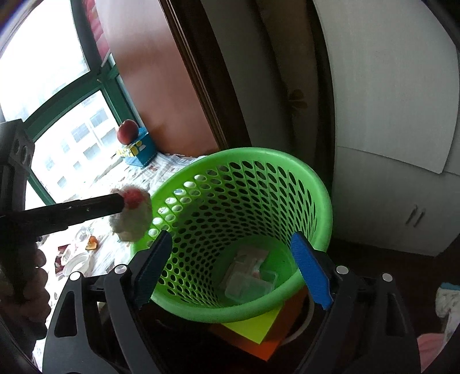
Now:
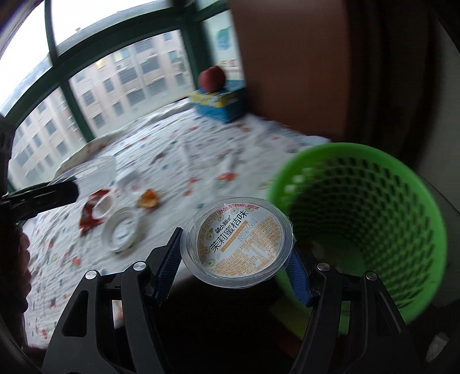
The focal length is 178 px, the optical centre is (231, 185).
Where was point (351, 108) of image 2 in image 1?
[213, 121]
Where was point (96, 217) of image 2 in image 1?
[63, 264]
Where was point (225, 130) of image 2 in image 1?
[142, 174]
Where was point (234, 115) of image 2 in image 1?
[148, 159]
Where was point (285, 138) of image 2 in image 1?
[179, 167]
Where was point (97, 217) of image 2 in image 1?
[64, 263]
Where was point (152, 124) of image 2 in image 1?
[97, 182]
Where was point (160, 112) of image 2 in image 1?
[101, 171]
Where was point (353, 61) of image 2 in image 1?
[197, 82]
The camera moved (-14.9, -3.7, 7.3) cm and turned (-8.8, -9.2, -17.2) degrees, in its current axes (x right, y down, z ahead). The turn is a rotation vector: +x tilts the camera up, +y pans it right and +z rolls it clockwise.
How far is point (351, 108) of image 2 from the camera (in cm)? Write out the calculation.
Same point in image 1: (213, 121)
Lens distortion: too large to triangulate
Depth ≈ 23.8 cm
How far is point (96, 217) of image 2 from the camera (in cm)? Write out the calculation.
Same point in image 1: (63, 264)
Lens distortion: too large to triangulate
Depth ≈ 27.8 cm
